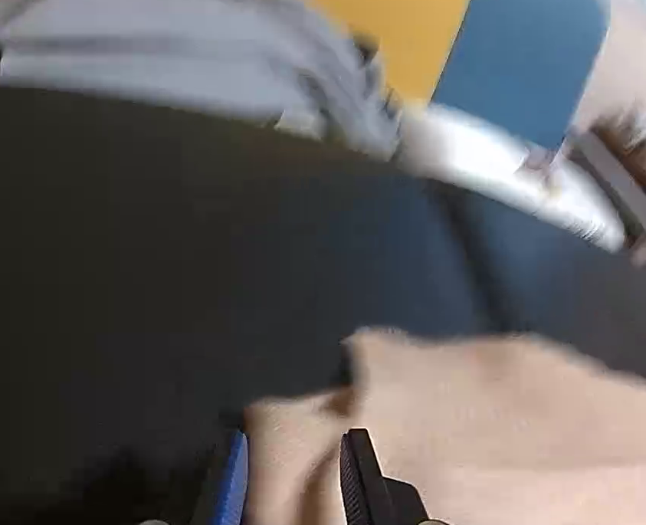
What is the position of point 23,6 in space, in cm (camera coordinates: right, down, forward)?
(-41.0, -38.0, 49.9)

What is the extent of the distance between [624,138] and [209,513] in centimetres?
158.1

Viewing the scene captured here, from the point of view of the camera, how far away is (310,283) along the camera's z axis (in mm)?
241

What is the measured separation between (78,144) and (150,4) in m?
0.442

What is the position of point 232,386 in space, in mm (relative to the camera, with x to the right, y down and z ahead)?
(-36, 49, 180)

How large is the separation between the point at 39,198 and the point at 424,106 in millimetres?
763

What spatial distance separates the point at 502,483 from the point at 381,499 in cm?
11.4

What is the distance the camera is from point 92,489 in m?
0.129

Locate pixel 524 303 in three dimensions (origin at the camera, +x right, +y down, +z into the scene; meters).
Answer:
(0.144, 0.026, 0.314)

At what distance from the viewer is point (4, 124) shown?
0.811 feet

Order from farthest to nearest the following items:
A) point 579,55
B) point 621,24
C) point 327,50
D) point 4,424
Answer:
point 621,24 → point 579,55 → point 327,50 → point 4,424

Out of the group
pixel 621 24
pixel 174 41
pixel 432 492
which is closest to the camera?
pixel 432 492

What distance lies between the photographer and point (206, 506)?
7.9 centimetres

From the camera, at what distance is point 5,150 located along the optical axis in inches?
9.07

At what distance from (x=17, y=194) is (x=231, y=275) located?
12.5 cm

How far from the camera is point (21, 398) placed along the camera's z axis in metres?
0.140

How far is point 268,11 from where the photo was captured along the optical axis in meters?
0.660

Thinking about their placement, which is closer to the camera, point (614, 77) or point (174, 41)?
point (174, 41)

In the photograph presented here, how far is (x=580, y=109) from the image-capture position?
1296mm

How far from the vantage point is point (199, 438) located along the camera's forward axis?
0.158m

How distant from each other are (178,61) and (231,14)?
14.4cm

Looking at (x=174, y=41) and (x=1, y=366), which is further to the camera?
(x=174, y=41)

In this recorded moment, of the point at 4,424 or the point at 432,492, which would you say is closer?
the point at 4,424
